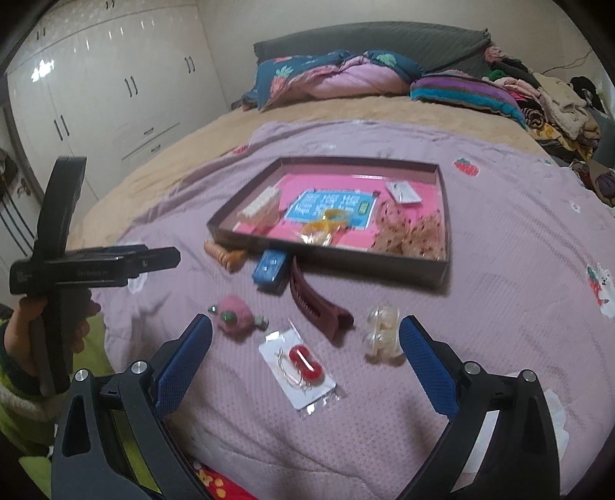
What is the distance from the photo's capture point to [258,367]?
0.637 ft

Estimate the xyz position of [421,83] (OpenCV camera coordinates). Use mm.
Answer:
(583, -853, 855)

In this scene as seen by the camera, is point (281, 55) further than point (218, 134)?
Yes

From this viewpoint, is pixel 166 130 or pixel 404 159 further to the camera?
pixel 166 130

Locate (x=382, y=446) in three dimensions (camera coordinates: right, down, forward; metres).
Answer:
(0.059, 0.147, 0.127)

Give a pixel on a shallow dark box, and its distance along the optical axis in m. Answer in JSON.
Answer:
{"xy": [346, 256], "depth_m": 0.235}

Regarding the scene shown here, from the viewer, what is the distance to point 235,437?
0.513 ft

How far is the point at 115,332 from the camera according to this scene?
0.255m

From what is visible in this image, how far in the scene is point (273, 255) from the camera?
0.870 feet

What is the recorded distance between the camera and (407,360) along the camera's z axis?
6.81 inches

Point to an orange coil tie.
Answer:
(221, 256)

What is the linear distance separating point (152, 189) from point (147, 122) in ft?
5.858

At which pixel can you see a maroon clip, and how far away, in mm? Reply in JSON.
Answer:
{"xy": [315, 304], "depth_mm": 214}

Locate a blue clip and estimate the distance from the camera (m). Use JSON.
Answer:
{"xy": [271, 267], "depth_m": 0.255}

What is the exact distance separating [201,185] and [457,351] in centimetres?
54.8

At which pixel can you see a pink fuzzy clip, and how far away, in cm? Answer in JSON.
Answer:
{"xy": [235, 312], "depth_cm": 21.4}

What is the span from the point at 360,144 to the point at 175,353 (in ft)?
1.797

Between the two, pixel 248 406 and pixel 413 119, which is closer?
pixel 248 406

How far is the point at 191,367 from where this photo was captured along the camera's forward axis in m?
0.086

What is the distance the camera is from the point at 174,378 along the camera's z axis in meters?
0.071

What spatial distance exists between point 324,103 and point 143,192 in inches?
38.37

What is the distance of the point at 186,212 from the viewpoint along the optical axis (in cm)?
43.9
